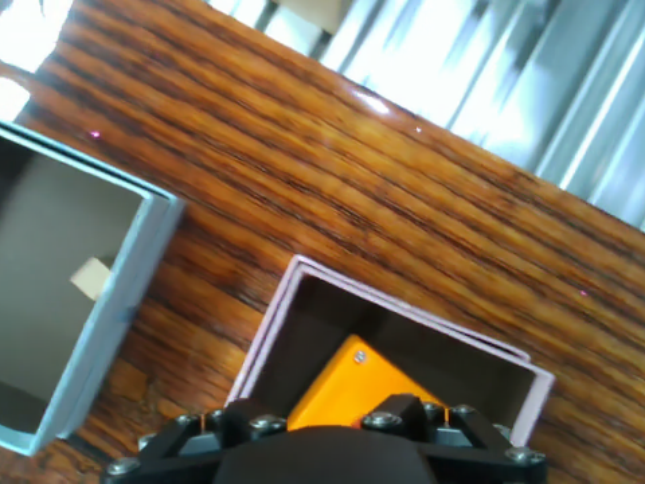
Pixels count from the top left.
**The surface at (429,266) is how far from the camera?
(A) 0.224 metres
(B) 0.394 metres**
B

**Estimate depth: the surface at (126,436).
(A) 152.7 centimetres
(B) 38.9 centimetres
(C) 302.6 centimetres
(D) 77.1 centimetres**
B

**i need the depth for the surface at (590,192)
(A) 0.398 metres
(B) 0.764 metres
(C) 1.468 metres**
A

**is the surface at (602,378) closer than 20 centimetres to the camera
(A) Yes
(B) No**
B

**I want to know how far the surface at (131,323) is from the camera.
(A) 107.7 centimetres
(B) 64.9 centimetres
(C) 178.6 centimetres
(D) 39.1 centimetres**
D

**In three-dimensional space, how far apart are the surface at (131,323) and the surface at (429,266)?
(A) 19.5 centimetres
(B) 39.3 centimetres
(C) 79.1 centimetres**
A

